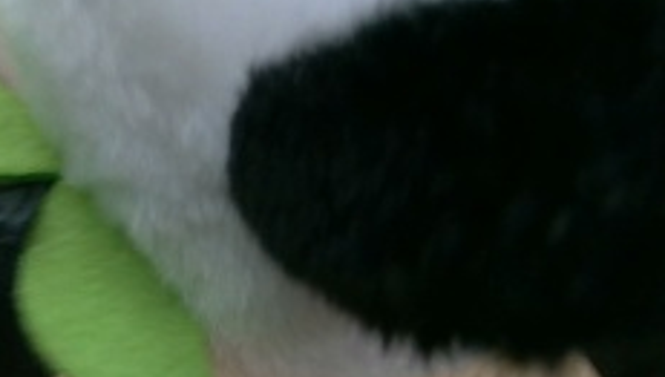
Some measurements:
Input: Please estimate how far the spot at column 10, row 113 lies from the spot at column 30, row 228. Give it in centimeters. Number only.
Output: 1.9
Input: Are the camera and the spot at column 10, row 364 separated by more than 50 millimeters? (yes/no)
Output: Yes.
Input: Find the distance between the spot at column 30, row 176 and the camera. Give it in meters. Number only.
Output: 0.079
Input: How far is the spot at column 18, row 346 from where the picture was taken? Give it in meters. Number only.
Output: 0.076
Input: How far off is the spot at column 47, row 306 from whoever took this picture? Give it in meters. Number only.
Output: 0.071
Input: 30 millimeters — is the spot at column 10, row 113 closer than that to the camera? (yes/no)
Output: No.
